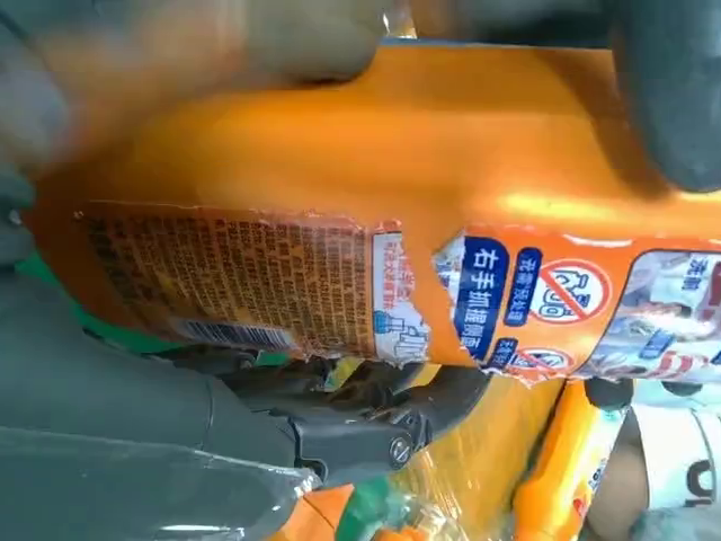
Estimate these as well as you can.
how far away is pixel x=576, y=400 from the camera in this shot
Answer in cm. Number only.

57.1

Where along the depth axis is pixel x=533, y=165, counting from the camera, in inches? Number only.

3.3

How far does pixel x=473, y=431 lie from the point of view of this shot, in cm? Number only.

41.7

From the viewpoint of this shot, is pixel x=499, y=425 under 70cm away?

yep

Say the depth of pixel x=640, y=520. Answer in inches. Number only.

25.9

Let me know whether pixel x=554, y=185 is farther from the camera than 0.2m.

nope

